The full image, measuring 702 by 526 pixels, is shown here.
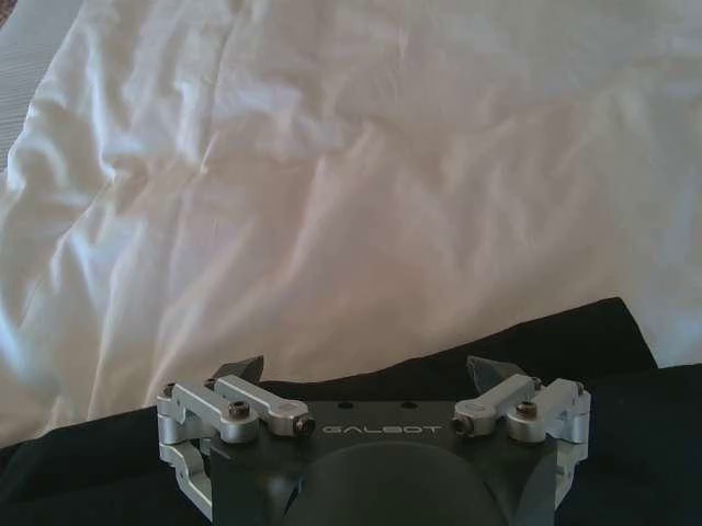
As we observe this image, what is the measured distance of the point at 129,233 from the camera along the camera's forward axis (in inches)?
14.29

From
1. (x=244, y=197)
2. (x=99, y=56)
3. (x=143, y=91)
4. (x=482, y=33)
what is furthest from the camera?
(x=99, y=56)

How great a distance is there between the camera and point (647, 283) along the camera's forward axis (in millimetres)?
274

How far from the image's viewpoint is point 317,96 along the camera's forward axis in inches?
15.58

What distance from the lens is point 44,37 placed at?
2.996 ft

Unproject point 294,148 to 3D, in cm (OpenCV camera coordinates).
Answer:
(-4.5, -10.4, 37.7)

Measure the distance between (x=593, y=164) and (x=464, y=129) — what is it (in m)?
0.10

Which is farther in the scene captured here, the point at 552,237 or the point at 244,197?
the point at 244,197

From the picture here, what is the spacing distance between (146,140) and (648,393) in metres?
0.46

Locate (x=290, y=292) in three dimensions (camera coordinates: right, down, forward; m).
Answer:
(-0.040, 0.018, 0.311)

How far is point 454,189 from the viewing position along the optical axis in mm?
326

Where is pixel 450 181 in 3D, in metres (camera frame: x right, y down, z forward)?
(0.080, -0.066, 0.330)

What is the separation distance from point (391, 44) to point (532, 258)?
0.25 m

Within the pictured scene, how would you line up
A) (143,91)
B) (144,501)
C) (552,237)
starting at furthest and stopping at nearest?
(143,91) > (552,237) > (144,501)

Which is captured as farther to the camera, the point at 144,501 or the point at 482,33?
the point at 482,33

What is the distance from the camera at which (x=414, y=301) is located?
29.8cm

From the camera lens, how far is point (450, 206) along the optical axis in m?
0.32

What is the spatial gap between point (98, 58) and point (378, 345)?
0.49m

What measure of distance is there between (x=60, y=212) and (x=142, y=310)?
17.4cm

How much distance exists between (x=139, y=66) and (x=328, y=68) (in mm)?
232

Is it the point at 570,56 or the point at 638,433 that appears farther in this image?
the point at 570,56

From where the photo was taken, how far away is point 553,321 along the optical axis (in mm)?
262

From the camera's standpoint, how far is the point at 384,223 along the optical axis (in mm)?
324
